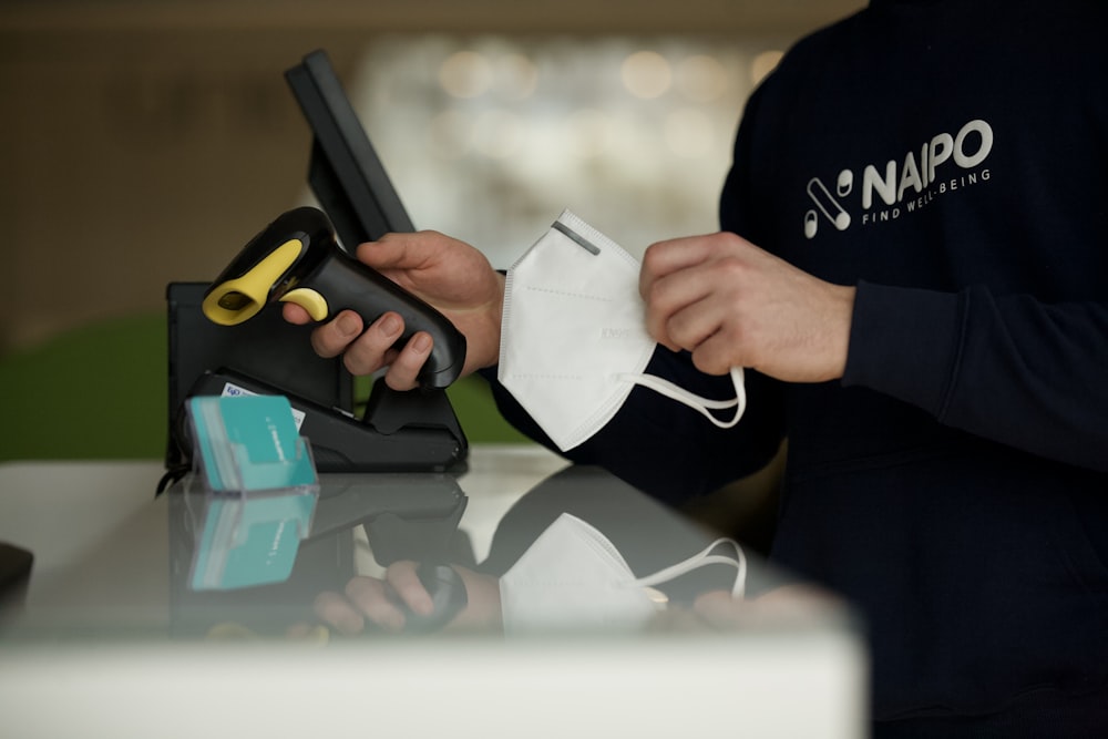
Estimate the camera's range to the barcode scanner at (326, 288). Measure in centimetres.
Around 112.7 centimetres
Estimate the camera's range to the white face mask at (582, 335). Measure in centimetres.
Around 113.5 centimetres
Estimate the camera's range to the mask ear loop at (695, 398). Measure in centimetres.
Around 111.0 centimetres
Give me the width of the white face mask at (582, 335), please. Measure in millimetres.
Around 107 millimetres
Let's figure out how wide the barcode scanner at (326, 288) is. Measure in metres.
Around 0.062 metres
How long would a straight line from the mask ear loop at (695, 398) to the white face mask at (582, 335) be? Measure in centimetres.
Around 8.6 centimetres
